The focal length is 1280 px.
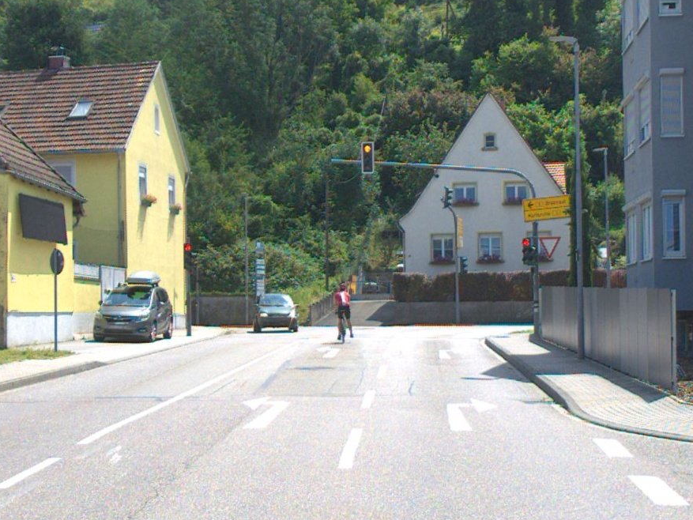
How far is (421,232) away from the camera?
229 feet

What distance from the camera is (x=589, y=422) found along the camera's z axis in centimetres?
1585

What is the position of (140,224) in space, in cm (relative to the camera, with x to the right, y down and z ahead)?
(-741, -119, 4577)

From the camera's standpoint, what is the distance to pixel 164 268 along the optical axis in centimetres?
4884

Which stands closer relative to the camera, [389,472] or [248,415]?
[389,472]

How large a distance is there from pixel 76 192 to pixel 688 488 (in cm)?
3072

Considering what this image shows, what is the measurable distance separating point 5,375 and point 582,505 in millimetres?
15863

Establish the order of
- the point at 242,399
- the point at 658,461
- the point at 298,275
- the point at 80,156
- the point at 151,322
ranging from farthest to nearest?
the point at 298,275, the point at 80,156, the point at 151,322, the point at 242,399, the point at 658,461

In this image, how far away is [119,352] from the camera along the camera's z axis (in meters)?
33.4

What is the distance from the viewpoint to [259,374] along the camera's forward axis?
24185mm

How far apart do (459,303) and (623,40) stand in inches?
1227

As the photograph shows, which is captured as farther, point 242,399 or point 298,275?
point 298,275

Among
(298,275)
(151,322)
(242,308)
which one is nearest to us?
(151,322)

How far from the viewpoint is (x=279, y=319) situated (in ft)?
156

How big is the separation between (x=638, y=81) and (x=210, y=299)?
39136 millimetres

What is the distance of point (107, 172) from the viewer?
4449cm

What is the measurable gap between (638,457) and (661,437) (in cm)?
206

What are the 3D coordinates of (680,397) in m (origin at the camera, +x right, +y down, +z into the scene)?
(4.64, 1.82, 17.78)

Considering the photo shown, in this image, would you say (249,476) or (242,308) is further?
(242,308)

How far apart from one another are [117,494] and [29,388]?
12.6 meters

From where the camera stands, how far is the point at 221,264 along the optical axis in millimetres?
68664

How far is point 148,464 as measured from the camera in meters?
11.7

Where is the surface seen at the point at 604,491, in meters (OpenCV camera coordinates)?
(2.03, 1.75, 10.06)
